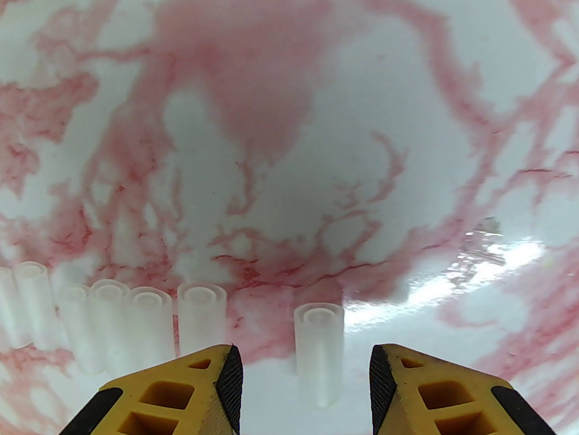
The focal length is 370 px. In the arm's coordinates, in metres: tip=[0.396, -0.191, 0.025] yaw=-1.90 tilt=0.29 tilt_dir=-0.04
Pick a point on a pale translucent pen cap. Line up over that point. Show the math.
Pale translucent pen cap: at (319, 321)
Going straight down, the gripper lands at: (289, 315)
Offset right in the image: about 0.010 m
Offset up in the image: about -0.001 m
Image right, in the arm's axes = (cos(yaw), sin(yaw)) = (cos(-1.90), sin(-1.90)) = (-0.323, -0.946)
Image up, in the arm's axes = (-sin(yaw), cos(yaw)) = (0.946, -0.323)
Move = offset right * image right + offset up * image up = 0.010 * (-0.323, -0.946) + (-0.001) * (0.946, -0.323) = (-0.004, -0.009) m
Goal = tip + move = (0.396, -0.191) + (-0.004, -0.009) = (0.392, -0.200) m
Distance to move = sqrt((-0.004)^2 + (-0.009)^2) = 0.010 m
Lined up before moving (within 0.02 m)? 0.010 < 0.02, so yes
